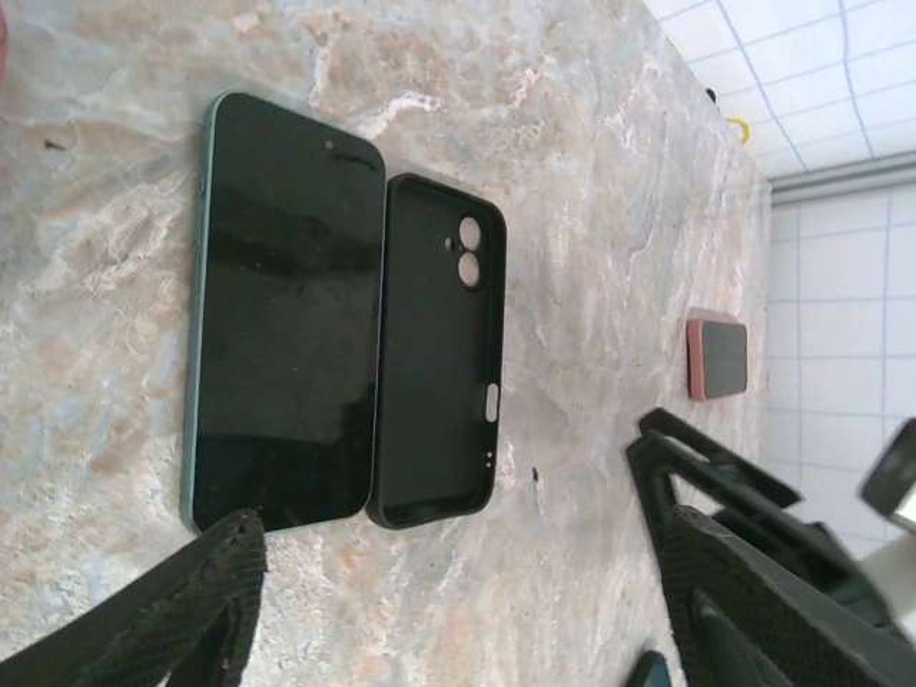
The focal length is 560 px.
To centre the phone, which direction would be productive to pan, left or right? Left.
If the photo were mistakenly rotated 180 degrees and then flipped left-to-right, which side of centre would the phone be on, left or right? Left.
